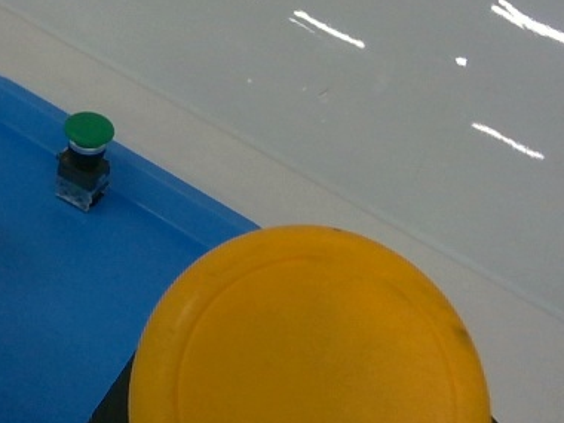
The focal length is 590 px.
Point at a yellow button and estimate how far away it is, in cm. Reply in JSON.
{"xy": [312, 383], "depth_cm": 6.4}
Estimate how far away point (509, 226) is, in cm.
55.9
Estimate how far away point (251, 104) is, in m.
0.617
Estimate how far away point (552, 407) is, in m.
0.472
